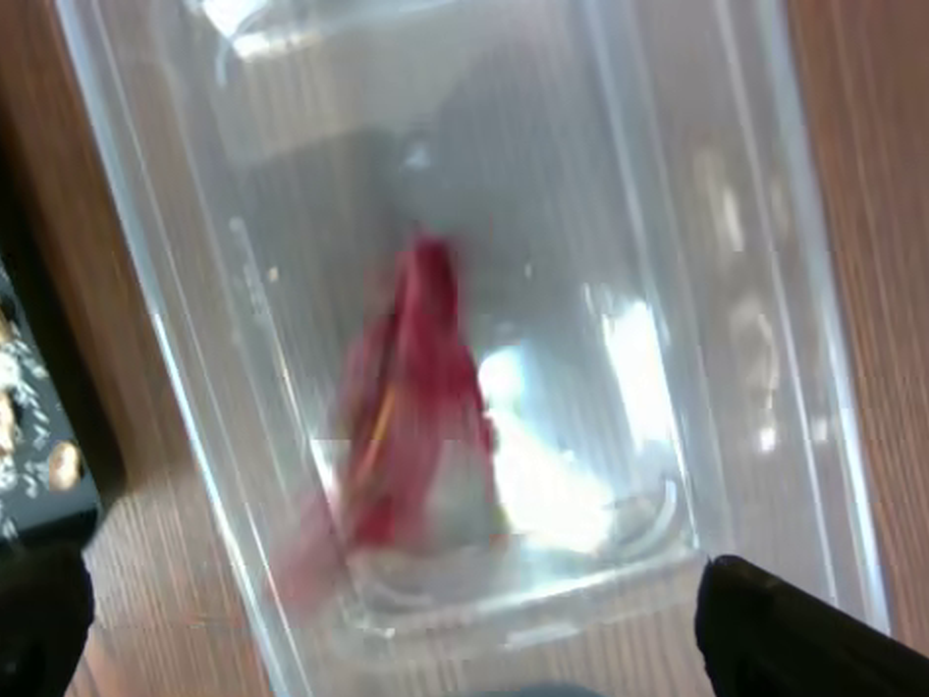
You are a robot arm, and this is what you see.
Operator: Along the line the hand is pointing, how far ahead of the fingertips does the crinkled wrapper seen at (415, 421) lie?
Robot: About 179 mm along the axis.
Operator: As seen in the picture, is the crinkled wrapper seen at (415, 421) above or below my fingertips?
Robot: The crinkled wrapper seen at (415, 421) appears above the fingertips in the picture.
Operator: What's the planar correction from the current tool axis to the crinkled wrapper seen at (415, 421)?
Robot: The gripper should go 8 mm right and 84 mm down.
